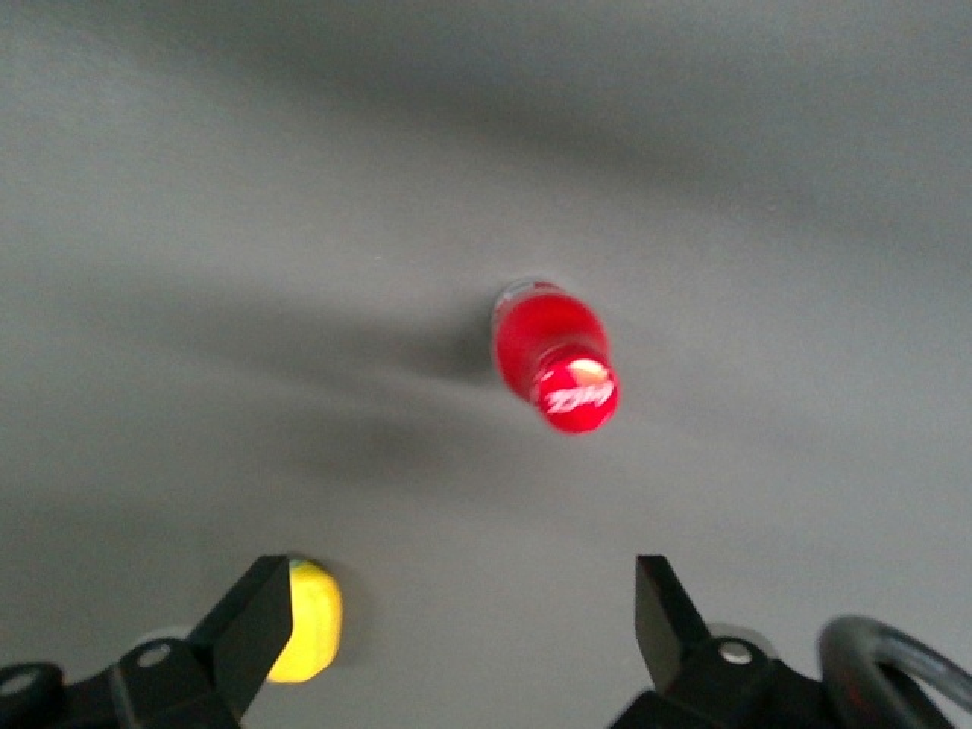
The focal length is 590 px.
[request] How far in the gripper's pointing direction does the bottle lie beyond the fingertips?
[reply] ~50 millimeters.
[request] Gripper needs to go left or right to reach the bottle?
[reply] Right.
